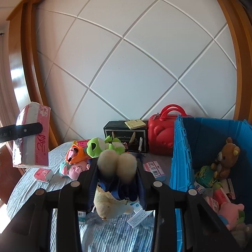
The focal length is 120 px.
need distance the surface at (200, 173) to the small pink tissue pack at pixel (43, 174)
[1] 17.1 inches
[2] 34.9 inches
2
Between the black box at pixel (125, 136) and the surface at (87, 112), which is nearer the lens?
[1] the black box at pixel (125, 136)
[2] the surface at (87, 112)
1
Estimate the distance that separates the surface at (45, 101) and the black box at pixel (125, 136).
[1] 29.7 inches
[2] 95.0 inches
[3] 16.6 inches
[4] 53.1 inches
1
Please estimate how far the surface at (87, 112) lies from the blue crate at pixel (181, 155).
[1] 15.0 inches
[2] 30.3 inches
2
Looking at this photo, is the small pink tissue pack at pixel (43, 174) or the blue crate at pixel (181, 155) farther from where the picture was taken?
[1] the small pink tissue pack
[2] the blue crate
1
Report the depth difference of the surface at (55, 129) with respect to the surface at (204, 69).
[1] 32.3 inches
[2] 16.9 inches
2
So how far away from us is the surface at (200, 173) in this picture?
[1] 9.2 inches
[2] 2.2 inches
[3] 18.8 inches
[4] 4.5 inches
3
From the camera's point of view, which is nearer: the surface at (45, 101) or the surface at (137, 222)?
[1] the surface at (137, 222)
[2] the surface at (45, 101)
1
